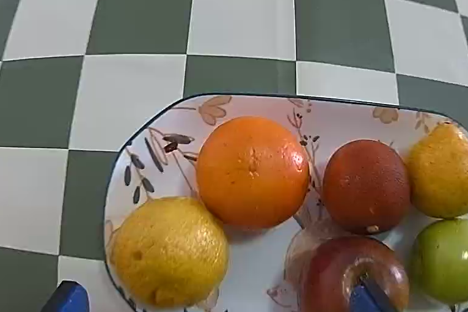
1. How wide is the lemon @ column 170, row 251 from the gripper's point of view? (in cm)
6.3 centimetres
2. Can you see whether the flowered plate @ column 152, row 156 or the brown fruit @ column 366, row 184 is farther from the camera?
The flowered plate
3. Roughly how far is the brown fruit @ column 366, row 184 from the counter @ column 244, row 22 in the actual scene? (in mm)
153 millimetres
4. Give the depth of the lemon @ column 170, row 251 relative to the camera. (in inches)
6.8 inches
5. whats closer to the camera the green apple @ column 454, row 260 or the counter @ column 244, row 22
The green apple
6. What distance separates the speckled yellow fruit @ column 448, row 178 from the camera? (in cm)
18.5 centimetres
